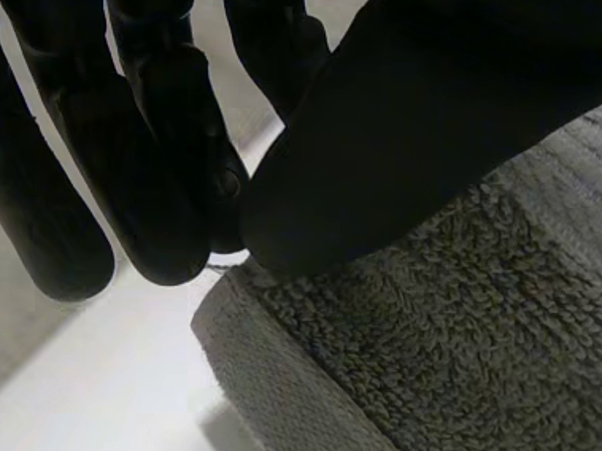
Query: Which is the more faraway one, the surface at (64, 426) or the surface at (224, 64)?
Result: the surface at (224, 64)
Query: As seen in the photo, which lies farther from the camera: the surface at (10, 377) or the surface at (223, 92)?
Result: the surface at (223, 92)
Query: depth of the surface at (23, 285)
Result: ~22.9 inches
Query: What's the length of the vector from the surface at (224, 64) to the surface at (64, 426)?
Result: ~15.6 inches
Query: Tell me if the surface at (213, 62) is nearer to the camera than 20 inches. (Y/N)
Result: N
Query: The surface at (8, 273): less than 51 inches from camera? (Y/N)
Result: Y
